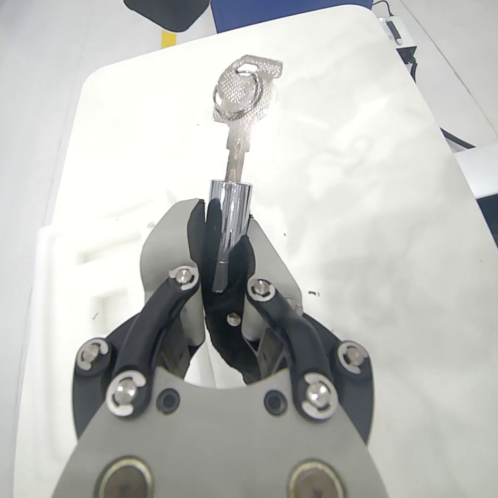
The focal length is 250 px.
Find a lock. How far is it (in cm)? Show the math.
Pixel: (232, 205)
Edges: (221, 291), (231, 181)
Size in pixels = √((231 - 221)² + (291 - 181)²) = 110 px
Actual size ≈ 4.8 cm
Depth = focal length × actual size / size in pixels = 250 × 4.8 / 110 = 10.9 cm
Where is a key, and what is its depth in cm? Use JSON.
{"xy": [243, 94], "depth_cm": 10.1}
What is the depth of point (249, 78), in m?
0.099
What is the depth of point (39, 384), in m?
0.279
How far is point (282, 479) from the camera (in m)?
0.047
